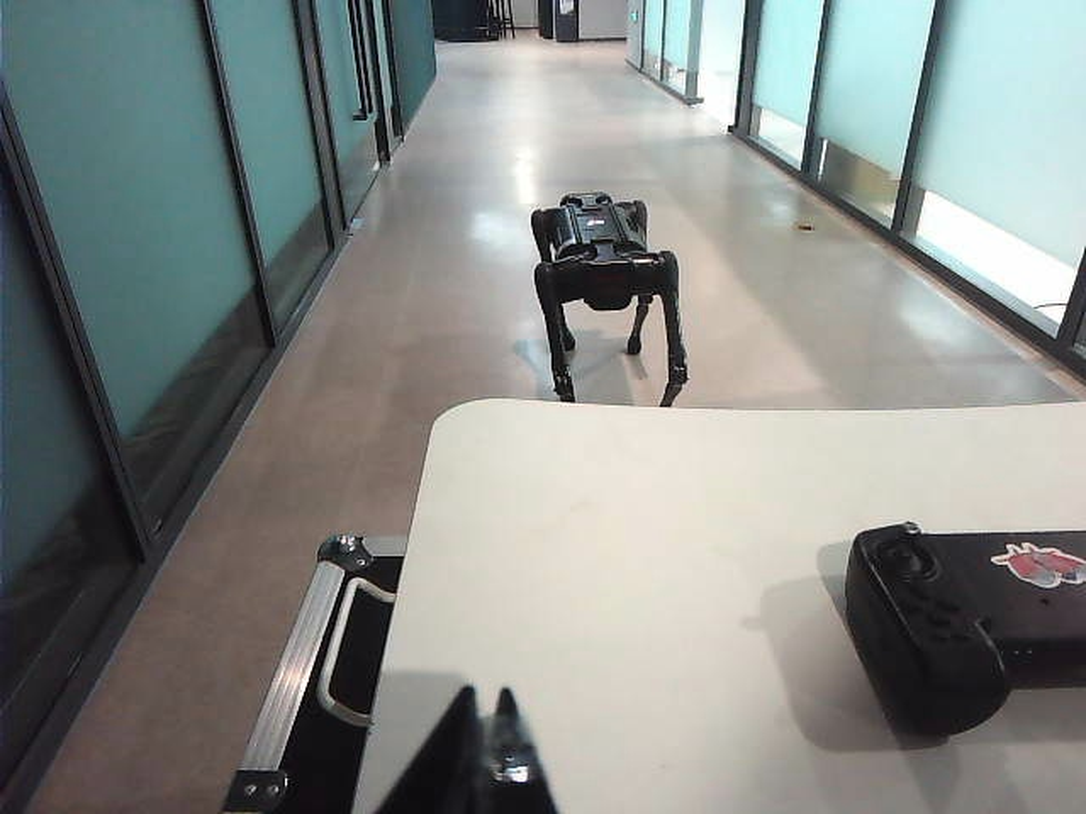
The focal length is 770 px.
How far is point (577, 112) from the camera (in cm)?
594.9
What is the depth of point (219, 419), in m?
1.938
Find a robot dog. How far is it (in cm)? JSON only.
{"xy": [603, 255], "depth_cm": 176.1}
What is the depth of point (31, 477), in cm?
116.7
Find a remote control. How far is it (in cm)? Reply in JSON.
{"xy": [951, 619], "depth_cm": 35.7}
